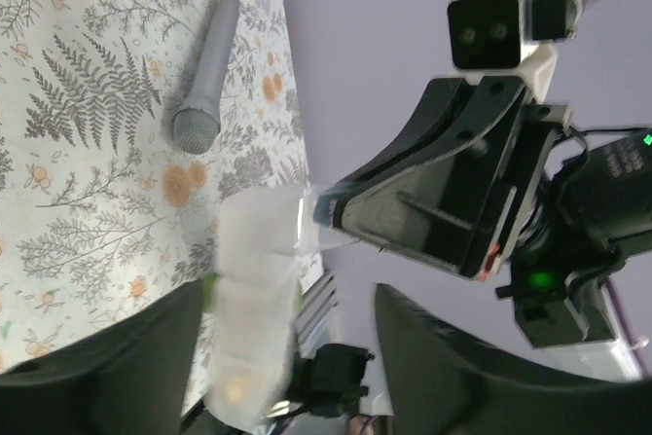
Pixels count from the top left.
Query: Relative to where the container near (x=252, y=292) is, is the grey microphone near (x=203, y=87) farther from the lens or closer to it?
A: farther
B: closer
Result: A
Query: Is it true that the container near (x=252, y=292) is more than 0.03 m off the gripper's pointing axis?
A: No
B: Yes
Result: A
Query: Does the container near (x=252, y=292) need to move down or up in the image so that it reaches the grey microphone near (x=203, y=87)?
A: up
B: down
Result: A
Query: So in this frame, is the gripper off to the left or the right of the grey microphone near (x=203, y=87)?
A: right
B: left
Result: A
